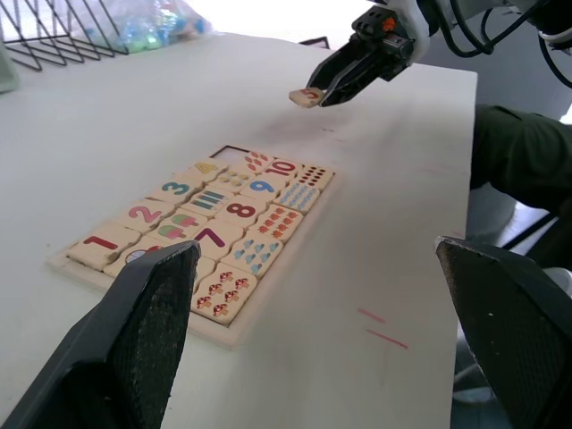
Would you say the number tile at pixel (x=223, y=292) is wider than 0.07 m? (Y/N)
Answer:
N
What is the distance between the camera and the yellow tile at pixel (x=279, y=222)? Reply in plain English.
Answer:
Somewhere near 0.249 m.
Range to the puzzle board? Reply in plain English.
Answer:
About 0.263 m.
What distance is the number tile at pixel (x=223, y=292) from the camera at? Reply in plain English.
Answer:
0.194 m, roughly.
